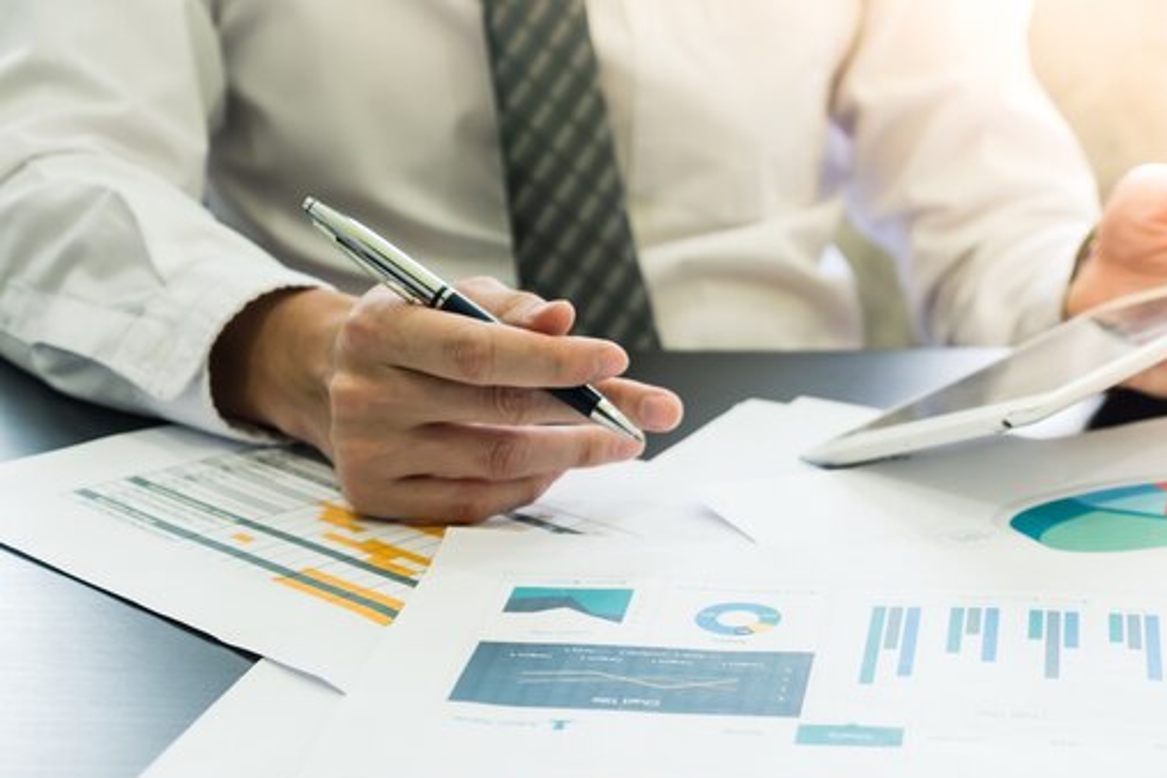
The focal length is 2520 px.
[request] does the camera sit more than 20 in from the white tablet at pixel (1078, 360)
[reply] Yes
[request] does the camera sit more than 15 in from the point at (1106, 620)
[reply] Yes
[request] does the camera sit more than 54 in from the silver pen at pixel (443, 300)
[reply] No
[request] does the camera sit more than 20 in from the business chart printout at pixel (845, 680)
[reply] Yes
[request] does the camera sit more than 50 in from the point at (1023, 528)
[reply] No
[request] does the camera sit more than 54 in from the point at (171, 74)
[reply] No
